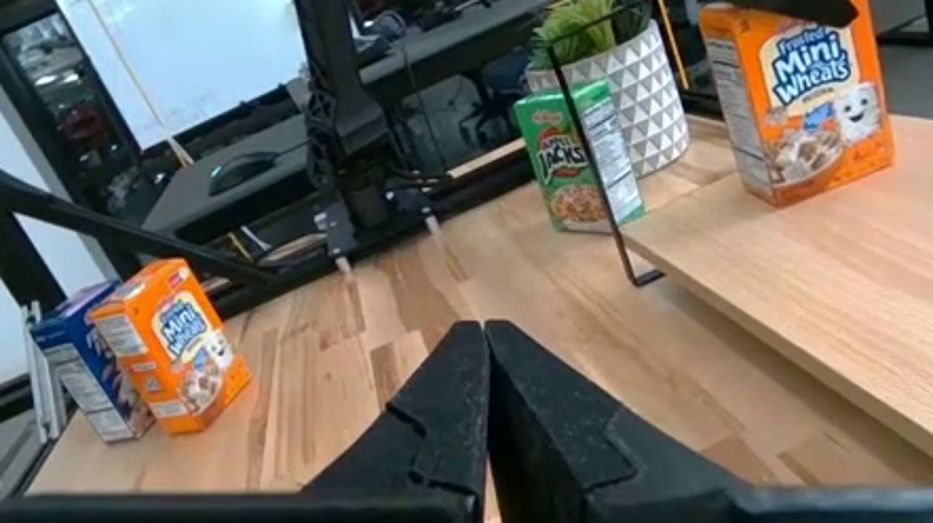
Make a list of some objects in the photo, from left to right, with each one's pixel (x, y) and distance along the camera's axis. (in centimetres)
1. blue cereal box: [66, 336], 54.7 cm
2. black computer mouse: [239, 169], 117.6 cm
3. green snack box: [568, 182], 58.7 cm
4. white textured planter: [640, 79], 62.6 cm

